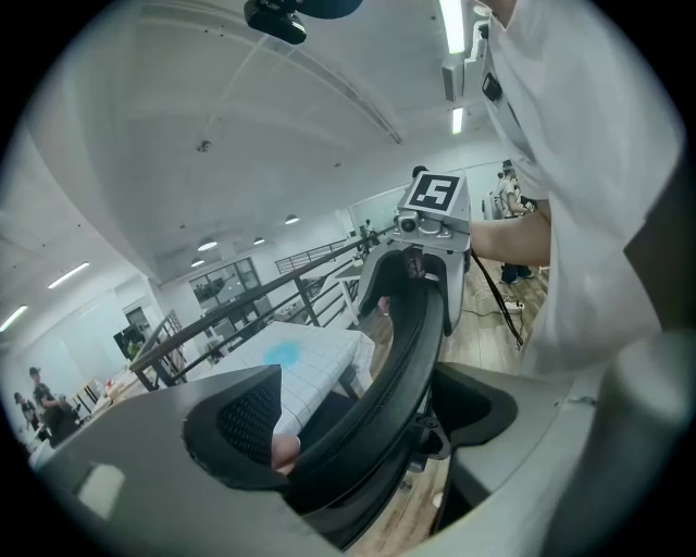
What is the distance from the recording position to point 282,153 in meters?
2.808

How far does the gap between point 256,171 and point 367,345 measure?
4091 mm

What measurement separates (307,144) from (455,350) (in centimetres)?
426.8

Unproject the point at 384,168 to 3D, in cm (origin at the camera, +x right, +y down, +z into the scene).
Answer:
(94.3, -337.6, 438.8)

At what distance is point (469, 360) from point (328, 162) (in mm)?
5053

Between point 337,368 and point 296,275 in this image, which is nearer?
point 337,368

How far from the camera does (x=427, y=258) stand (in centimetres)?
19.0

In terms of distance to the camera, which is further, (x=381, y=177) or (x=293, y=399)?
(x=381, y=177)

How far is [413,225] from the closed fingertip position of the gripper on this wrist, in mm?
161

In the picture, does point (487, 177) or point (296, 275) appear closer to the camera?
point (296, 275)

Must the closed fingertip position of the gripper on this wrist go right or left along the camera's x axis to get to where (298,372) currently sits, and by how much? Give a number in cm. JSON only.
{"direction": "left", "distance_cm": 22.9}

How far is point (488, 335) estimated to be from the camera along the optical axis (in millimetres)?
1224

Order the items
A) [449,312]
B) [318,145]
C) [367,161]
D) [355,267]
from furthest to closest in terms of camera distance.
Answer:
[367,161]
[318,145]
[355,267]
[449,312]

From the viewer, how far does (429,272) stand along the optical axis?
0.667 feet

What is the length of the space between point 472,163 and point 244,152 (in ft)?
17.136

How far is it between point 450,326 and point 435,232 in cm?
11.2

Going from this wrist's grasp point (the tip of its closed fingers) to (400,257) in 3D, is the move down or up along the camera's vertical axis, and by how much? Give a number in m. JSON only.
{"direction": "up", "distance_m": 0.084}

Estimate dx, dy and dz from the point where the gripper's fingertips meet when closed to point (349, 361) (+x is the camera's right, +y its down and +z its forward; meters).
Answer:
(-0.023, 0.290, 0.538)

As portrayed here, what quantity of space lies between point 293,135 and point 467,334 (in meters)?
4.070

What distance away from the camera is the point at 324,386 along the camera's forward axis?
1.703 ft

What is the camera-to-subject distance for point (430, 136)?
3347mm

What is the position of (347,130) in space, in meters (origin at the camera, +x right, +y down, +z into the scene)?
(-0.123, -3.216, 2.823)

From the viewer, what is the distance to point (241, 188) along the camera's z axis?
10.533ft

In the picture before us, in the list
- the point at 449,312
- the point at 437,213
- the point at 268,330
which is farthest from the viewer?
the point at 268,330

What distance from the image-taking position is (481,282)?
6.799ft

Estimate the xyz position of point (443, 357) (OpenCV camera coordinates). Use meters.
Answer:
(0.766, 0.663, 1.231)

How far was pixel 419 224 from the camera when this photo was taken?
191mm
